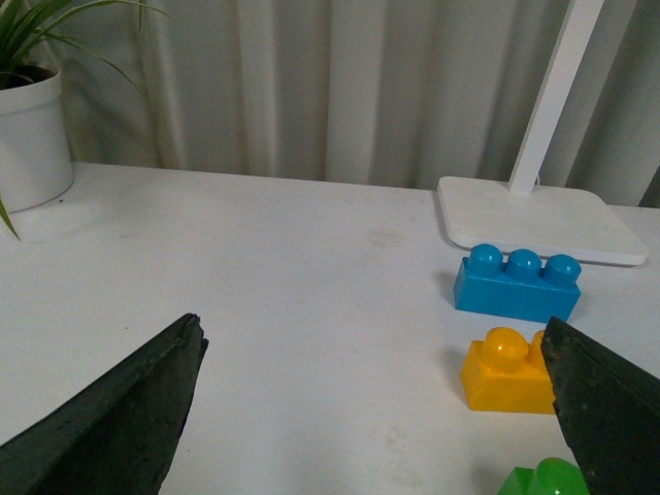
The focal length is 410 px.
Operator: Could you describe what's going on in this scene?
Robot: A white table stands in front of a pale grey curtain, with toy building blocks in different colours lined up towards the right. A leafy plant in a white pot sits at the back left, and a white stand with an upright post is at the back right. Two dark gripper fingers reach in from the lower edges.
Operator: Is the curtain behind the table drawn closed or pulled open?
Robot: Drawn closed
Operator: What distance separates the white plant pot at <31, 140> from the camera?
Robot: 448 millimeters
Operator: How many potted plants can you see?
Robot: There is one potted plant.
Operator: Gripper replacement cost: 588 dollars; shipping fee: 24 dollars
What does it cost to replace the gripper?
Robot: Replacing the gripper costs 588 dollars.
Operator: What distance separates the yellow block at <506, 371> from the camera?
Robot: 260 millimeters
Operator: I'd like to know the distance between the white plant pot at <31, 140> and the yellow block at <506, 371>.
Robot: 518 millimeters
